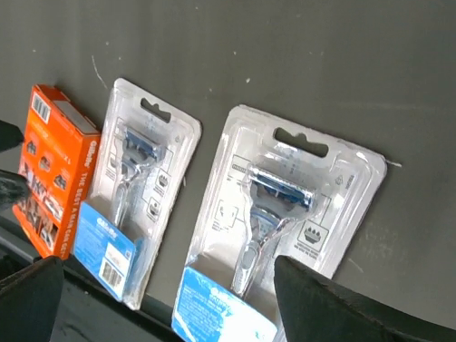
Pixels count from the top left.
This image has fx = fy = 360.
If the robot picked up the orange pack located at (63, 141), which horizontal direction would it need to carry it to reach the blister pack located at (290, 190)?
(A) left (B) right
(B)

Compared with the blister pack located at (290, 190), is the orange pack located at (63, 141) closer to the camera or farther from it?
(A) farther (B) closer
(A)

